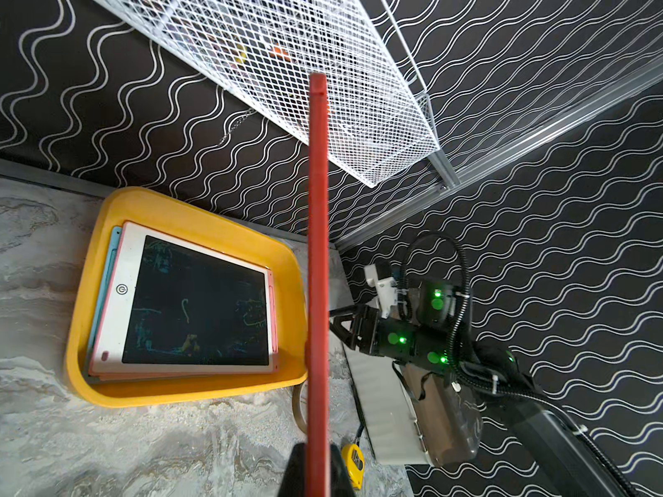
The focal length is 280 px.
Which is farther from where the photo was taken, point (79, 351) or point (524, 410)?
point (524, 410)

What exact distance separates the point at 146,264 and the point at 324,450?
14.97 inches

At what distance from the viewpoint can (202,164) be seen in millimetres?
452

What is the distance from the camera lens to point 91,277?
0.301m

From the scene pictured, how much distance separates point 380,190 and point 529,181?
0.363m

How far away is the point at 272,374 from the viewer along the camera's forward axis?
476 mm

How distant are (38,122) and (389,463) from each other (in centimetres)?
80.1

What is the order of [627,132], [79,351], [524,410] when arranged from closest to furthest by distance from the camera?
1. [79,351]
2. [524,410]
3. [627,132]

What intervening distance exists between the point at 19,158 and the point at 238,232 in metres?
0.288

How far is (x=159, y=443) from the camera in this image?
1.087 feet

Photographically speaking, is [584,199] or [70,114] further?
[584,199]

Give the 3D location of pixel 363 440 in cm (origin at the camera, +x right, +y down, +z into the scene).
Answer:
(6.9, 39.8, 63.8)

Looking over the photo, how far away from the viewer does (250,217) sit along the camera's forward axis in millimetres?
623

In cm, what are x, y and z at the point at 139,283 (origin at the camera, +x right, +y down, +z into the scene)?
(-24.8, 4.1, 35.0)

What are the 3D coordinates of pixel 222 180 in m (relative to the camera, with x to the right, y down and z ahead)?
(-0.202, -0.118, 0.501)

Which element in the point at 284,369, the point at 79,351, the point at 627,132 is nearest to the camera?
the point at 79,351

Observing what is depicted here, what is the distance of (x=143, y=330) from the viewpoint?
344 mm

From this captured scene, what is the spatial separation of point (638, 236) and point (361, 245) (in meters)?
0.614

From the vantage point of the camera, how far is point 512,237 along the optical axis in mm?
702

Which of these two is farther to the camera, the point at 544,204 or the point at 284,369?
the point at 544,204

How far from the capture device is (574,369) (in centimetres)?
61.2

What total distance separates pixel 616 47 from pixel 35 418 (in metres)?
0.952

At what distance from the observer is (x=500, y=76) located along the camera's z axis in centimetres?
48.1
